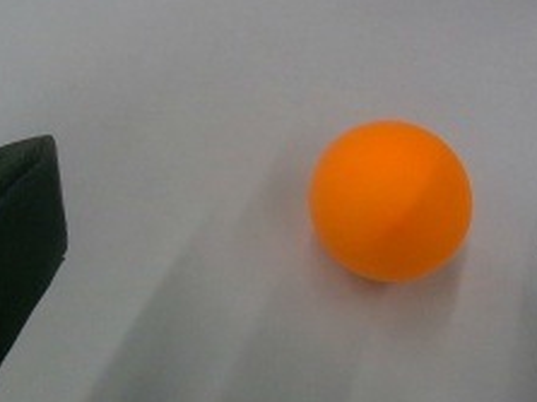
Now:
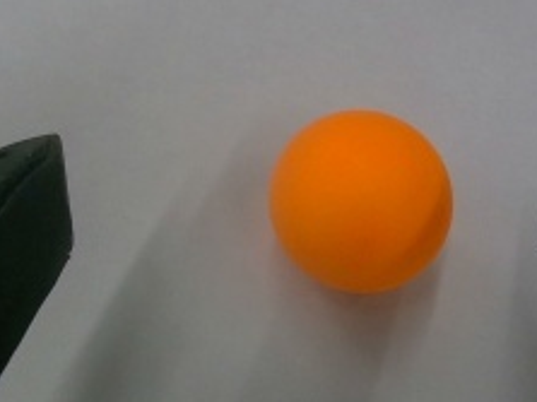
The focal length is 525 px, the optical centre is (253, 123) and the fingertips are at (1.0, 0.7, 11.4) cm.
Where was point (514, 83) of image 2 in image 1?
[526, 107]
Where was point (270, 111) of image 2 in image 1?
[304, 130]
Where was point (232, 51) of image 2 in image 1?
[266, 75]
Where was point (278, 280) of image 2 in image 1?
[311, 279]
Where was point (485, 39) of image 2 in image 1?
[499, 70]
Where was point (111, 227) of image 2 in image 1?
[155, 231]
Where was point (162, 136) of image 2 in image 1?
[202, 149]
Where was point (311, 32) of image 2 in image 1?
[339, 60]
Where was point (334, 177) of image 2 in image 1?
[367, 177]
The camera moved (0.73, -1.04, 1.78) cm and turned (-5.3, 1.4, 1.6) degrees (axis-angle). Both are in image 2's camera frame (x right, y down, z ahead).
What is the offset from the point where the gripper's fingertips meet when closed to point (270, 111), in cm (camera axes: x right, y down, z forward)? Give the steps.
In image 1: (304, 130)
Lens distortion: small
Without the rotation = (304, 130) rotated by (5.3, -1.4, -1.6) degrees = (291, 80)
Shift in y = 80 - 111 = -31 px
Pixels from centre = 80 - 123 = -43 px
Depth = (focal length × move down - pixels from centre × move ahead) / shift = (525 × (-1.04) - (-43) × 1.78) / (-31) = (-546 - (-76.54)) / (-31) = -469.46 / (-31) = 15.1 cm
Right of the camera = (x - centre x) × depth / focal length = (270 - 253) × 15.1 / 525 = 0.5 cm
Down from the camera = (y - centre y) × depth / focal length = (111 - 123) × 15.1 / 525 = -0.3 cm
From the fingertips = (right, down, depth) - fingertips = (0.5, -0.3, 15.1) - (1.0, 0.7, 11.4) = (-0.5, -1.0, 3.7) cm
If I closed now, would that point be between the fingertips? no
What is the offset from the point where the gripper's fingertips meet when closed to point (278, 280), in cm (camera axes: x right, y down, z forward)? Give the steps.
In image 1: (311, 279)
Lens distortion: small
Without the rotation = (311, 279) rotated by (5.3, -1.4, -1.6) degrees = (300, 226)
Shift in y = 226 - 280 = -54 px
Pixels from centre = 226 - 123 = 103 px
Depth = (focal length × move down - pixels from centre × move ahead) / shift = (525 × (-1.04) - 103 × 1.78) / (-54) = (-546 - 183.34) / (-54) = -729.34 / (-54) = 13.5 cm
Right of the camera = (x - centre x) × depth / focal length = (278 - 253) × 13.5 / 525 = 0.6 cm
Down from the camera = (y - centre y) × depth / focal length = (280 - 123) × 13.5 / 525 = 4.0 cm
From the fingertips = (right, down, depth) - fingertips = (0.6, 4.0, 13.5) - (1.0, 0.7, 11.4) = (-0.4, 3.3, 2.1) cm
If I closed now, would that point be between the fingertips? no
